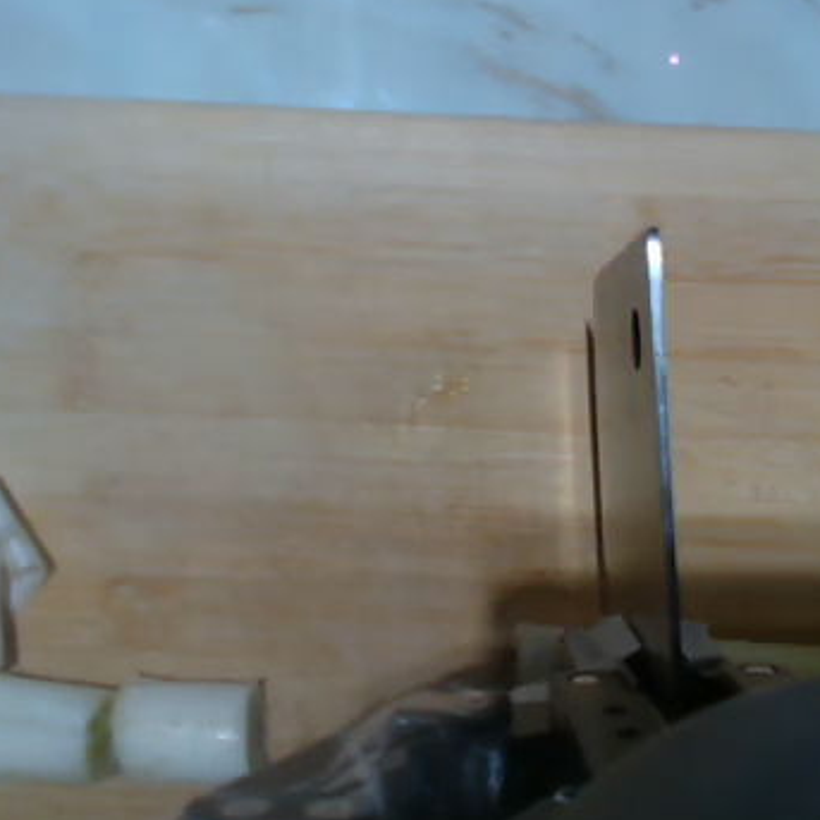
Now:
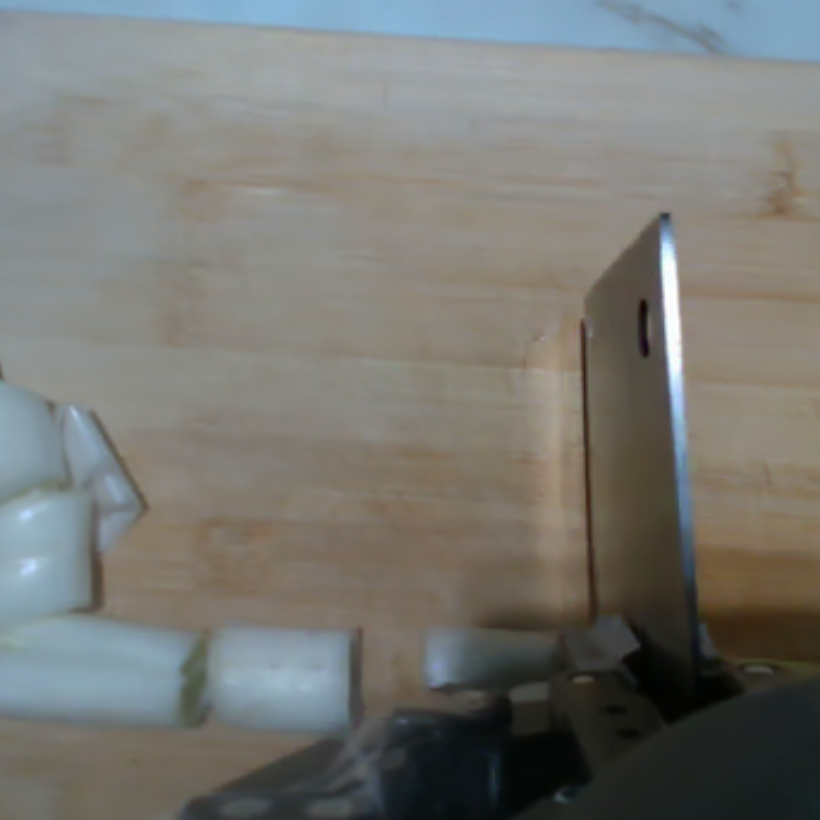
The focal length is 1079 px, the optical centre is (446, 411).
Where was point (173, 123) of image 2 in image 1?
[66, 199]
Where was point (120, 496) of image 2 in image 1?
[25, 559]
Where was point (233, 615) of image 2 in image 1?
[139, 670]
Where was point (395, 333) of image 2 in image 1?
[287, 396]
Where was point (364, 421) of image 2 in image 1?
[259, 481]
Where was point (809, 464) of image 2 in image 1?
[683, 511]
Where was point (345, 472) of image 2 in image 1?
[242, 529]
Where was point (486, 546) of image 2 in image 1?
[378, 595]
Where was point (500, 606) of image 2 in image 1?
[397, 654]
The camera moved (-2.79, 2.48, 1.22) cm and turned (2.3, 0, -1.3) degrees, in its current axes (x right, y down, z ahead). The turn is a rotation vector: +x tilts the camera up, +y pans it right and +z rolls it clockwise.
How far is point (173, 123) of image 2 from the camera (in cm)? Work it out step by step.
Same point in image 1: (66, 199)
Lens distortion: small
With the camera's turn undone = (66, 199) rotated by (-2.3, 0, 1.3) degrees = (73, 235)
Shift in y = 235 − 123 = 112 px
Pixels from centre = 235 − 411 = -176 px
Depth = (focal length × move down − pixels from centre × move ahead) / shift = (1079 × 2.48 − (-176) × 1.22) / 112 = (2675.92 − (-214.72)) / 112 = 2890.64 / 112 = 25.8 cm
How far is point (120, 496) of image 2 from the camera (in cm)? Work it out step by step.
Same point in image 1: (25, 559)
Lens distortion: small
With the camera's turn undone = (25, 559) rotated by (-2.3, 0, 1.3) degrees = (19, 594)
Shift in x = 19 − 120 = -101 px
Pixels from centre = 19 − 446 = -427 px
Depth = (focal length × move right − pixels from centre × move ahead) / shift = (1079 × (-2.79) − (-427) × 1.22) / (-101) = (-3010.41 − (-520.94)) / (-101) = -2489.47 / (-101) = 24.6 cm
